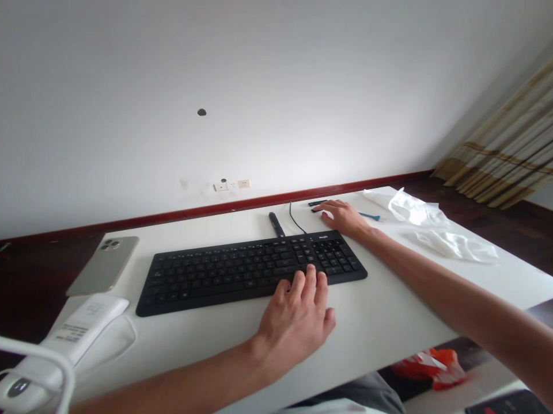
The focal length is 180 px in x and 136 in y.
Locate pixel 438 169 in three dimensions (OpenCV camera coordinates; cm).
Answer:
(164.9, -50.6, 188.0)

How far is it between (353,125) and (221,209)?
139.9 centimetres

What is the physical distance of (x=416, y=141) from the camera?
1446mm

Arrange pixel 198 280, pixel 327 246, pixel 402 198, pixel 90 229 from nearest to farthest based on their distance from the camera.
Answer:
pixel 198 280
pixel 327 246
pixel 402 198
pixel 90 229

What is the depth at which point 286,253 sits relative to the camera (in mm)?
388

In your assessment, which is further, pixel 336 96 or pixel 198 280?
pixel 336 96

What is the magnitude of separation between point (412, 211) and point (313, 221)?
27.9 cm

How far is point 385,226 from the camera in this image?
48.6 centimetres

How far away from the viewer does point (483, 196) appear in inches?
66.03

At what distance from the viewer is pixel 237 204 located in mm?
1680

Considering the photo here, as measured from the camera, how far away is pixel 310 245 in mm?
410

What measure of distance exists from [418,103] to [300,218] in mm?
1558

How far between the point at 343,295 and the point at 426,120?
5.795ft

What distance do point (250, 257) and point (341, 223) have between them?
240 millimetres

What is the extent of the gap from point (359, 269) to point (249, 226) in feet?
0.929

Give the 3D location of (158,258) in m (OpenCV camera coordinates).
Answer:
(-0.255, 0.147, 0.376)

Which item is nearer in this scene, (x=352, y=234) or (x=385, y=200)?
(x=352, y=234)

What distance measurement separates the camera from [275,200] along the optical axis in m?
1.657

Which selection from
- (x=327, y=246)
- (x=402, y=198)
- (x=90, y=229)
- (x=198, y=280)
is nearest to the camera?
(x=198, y=280)

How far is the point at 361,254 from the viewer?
39.2 centimetres

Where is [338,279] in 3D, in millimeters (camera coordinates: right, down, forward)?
(117, 181, 345)

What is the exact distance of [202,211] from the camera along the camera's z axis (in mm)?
1606
